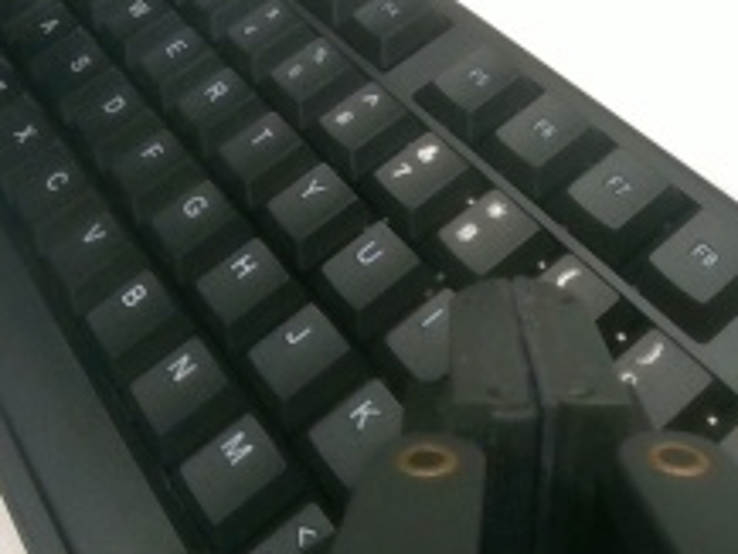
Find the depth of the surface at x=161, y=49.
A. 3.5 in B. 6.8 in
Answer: B.
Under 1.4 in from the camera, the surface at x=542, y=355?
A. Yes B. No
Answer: B.
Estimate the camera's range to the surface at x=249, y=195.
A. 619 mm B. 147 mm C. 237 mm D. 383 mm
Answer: B.
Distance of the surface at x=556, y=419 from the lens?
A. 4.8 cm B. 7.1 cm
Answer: B.
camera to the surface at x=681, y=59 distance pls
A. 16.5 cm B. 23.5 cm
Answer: A.
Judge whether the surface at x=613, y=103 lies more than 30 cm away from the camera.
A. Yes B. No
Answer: B.
